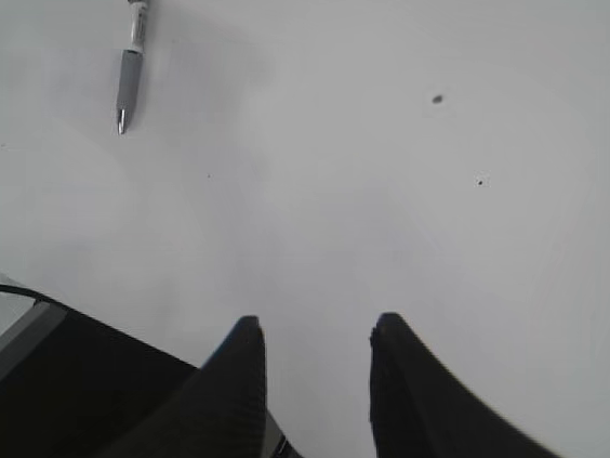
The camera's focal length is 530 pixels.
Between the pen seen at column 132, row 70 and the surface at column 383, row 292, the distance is 226 mm.
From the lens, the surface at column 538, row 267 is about 352 mm away.
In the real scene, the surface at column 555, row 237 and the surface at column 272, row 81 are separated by 218 mm, point to point.
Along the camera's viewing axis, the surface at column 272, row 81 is 363 mm out.
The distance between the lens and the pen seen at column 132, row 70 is 360 mm.
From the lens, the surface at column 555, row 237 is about 351 mm away.
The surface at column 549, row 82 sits 350 mm from the camera.
